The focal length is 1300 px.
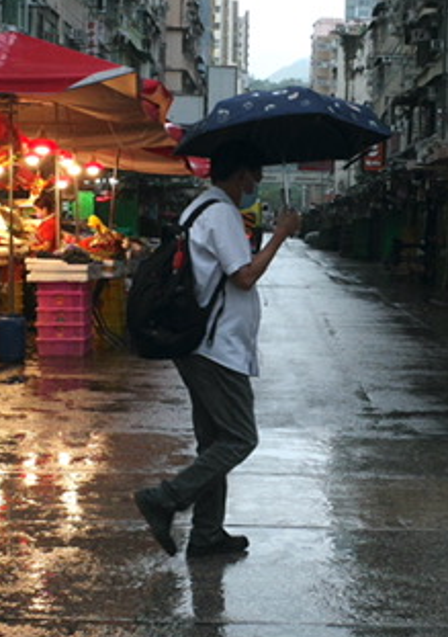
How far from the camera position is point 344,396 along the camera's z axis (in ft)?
38.8

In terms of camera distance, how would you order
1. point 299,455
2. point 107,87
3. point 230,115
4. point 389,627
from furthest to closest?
1. point 107,87
2. point 299,455
3. point 230,115
4. point 389,627

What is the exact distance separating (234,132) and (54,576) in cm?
255

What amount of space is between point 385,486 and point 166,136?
11.1m

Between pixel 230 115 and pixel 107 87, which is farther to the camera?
pixel 107 87

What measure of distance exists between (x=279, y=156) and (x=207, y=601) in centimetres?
277

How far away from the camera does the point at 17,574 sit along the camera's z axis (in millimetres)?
5627

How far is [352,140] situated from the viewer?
7.43 meters

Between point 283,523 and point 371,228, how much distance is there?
199ft

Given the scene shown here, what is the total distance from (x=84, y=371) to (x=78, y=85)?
2.87 m

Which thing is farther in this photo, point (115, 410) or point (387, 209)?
point (387, 209)

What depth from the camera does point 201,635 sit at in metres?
4.88

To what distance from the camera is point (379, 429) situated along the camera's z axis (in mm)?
9955

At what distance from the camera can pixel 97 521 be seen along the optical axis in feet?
21.7

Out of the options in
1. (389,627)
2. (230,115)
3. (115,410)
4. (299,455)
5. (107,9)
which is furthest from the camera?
(107,9)

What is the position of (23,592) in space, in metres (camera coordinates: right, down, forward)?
(-0.82, 1.12, 5.36)

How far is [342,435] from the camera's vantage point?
9.61 m

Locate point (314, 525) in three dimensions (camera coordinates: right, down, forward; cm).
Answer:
(45, 105, 669)

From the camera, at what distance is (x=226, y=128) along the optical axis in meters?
6.39

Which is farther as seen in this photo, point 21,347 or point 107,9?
point 107,9

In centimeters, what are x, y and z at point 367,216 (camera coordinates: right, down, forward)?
(695, -498, 6337)

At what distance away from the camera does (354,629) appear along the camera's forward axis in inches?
197

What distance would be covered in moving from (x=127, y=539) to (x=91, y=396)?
508 cm
